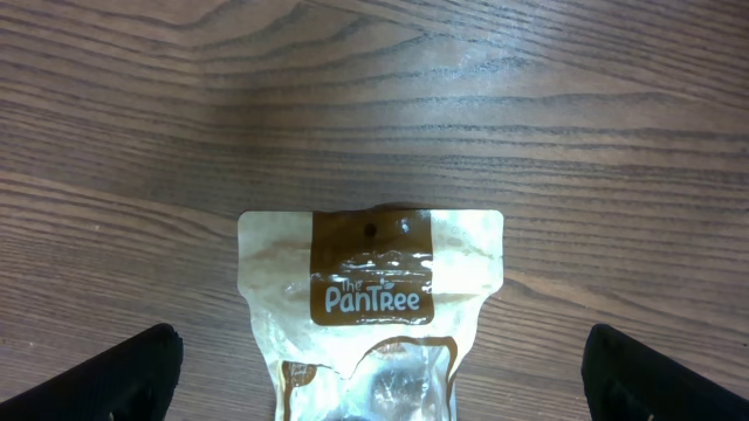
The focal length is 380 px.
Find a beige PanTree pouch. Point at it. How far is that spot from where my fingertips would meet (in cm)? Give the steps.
Where the fingertips would meet: pixel (371, 346), depth ≈ 9.5 cm
Beige PanTree pouch: pixel (368, 282), depth ≈ 21.3 cm
Ahead = object depth − fingertip depth = 21.3 − 9.5 = 11.8 cm
Right of the fingertips ≈ -0.3 cm
Down from the fingertips ≈ 0.6 cm
Distance = √(ahead² + right² + down²) = √(11.8² + (-0.3)² + 0.6²) = 11.8 cm
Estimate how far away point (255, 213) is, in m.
0.224
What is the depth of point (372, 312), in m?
0.212
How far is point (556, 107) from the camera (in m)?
0.207
